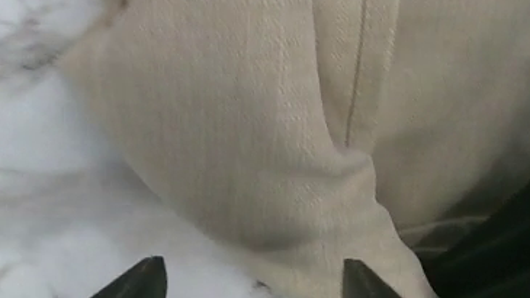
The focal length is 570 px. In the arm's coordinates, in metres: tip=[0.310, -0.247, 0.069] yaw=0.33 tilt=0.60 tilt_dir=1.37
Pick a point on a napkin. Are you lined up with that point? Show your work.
Napkin: pixel (273, 92)
Spot straight below the gripper: (224, 226)
Gap right in the picture ~ 0.011 m
Gap up in the picture ~ 0.044 m
Picture right, in the arm's axes = (cos(yaw), sin(yaw)) = (cos(0.33), sin(0.33)) = (0.946, 0.324)
Picture up, in the arm's axes = (-sin(yaw), cos(yaw)) = (-0.324, 0.946)
Move = gap right * picture right + gap up * picture up = 0.011 * (0.946, 0.324) + 0.044 * (-0.324, 0.946) = (-0.004, 0.045) m
Goal = tip + move = (0.310, -0.247) + (-0.004, 0.045) = (0.306, -0.202) m
Distance to move = sqrt((-0.004)**2 + 0.045**2) = 0.045 m
Lined up (within 0.02 m)? 0.045 >= 0.02, so no
